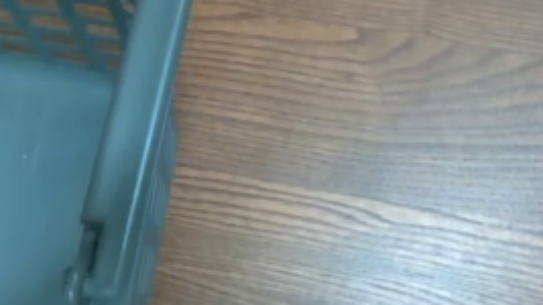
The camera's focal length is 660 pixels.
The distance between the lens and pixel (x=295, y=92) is 0.472 metres.
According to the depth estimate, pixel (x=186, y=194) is 0.457 metres from the camera.
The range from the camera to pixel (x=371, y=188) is 0.457 metres.
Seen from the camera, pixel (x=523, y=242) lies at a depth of 0.447 metres.
